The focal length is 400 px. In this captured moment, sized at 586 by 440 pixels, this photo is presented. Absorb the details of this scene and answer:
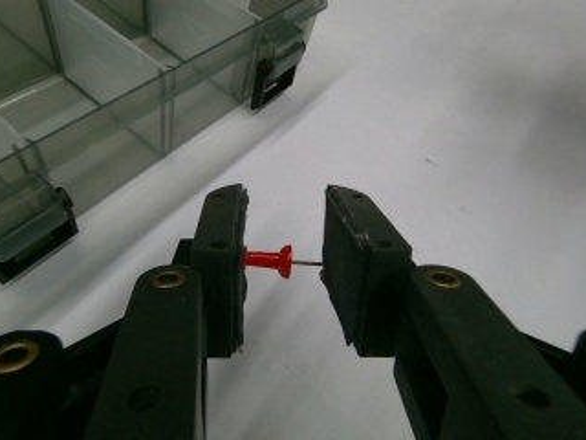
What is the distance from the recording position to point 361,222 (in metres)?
0.086

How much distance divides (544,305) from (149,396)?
16.8cm

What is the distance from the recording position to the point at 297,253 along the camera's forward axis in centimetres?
14.7

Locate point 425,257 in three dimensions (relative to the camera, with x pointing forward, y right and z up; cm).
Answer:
(16.2, 5.2, -1.5)

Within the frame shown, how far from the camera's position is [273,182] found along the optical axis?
163 millimetres

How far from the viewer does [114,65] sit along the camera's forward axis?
0.136 m

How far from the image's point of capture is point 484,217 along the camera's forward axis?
0.184 metres

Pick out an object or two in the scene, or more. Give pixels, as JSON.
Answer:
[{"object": "red push pin", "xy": [266, 263]}]

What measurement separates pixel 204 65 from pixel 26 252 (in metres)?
0.082

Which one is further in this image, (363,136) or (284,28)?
(363,136)

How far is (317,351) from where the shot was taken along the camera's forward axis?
130 mm

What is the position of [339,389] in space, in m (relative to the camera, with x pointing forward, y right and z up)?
(0.125, 0.014, -0.053)

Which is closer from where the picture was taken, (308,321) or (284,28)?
(308,321)

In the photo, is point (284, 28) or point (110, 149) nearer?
point (110, 149)

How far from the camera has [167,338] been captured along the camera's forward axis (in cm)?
5.3

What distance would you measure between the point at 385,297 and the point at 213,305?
3.4 centimetres

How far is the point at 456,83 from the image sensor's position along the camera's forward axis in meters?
0.237

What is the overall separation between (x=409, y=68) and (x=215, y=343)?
20.9 cm
